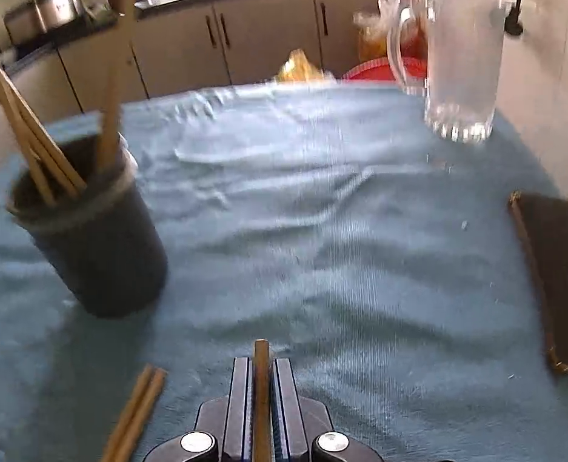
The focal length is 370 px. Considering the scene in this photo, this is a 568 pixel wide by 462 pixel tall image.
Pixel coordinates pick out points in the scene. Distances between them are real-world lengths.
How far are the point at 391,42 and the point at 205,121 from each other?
23.4 cm

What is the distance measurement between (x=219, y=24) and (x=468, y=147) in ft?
3.95

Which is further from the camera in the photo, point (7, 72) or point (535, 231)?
point (7, 72)

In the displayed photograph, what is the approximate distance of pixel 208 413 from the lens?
0.280 ft

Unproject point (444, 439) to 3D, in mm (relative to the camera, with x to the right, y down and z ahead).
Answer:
(84, 102, 155)

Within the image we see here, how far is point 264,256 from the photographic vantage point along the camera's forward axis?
0.26m

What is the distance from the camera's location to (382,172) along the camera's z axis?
316mm

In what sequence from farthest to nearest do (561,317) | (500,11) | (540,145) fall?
(540,145)
(500,11)
(561,317)

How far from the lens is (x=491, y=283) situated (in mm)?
222

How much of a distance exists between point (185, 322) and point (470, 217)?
0.23 metres

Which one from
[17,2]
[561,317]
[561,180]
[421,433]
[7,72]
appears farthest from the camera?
[17,2]

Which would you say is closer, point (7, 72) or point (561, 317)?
point (561, 317)

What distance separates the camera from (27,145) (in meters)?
0.19

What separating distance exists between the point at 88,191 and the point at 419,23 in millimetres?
1148

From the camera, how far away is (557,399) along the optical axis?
156 millimetres

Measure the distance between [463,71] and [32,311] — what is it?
0.45 meters

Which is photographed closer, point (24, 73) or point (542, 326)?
point (542, 326)

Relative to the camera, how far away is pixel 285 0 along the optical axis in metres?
1.16

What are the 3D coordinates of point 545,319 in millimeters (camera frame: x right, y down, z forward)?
(169, 50, 190)

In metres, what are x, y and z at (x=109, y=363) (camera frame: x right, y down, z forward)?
(-0.110, 0.082, 0.205)

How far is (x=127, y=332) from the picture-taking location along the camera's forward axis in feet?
0.73

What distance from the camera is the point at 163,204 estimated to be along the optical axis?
0.32 m

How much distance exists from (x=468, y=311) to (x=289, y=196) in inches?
6.50
